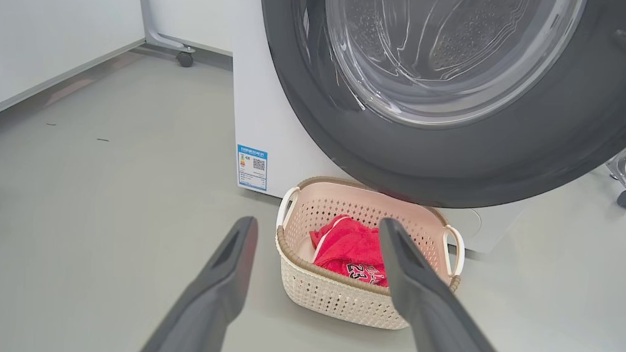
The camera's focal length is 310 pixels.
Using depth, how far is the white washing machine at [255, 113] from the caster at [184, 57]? Around 77 cm.
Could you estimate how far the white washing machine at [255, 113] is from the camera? Close to 55 cm.
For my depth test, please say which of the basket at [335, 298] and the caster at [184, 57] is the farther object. The caster.
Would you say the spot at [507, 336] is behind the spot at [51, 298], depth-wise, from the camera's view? yep
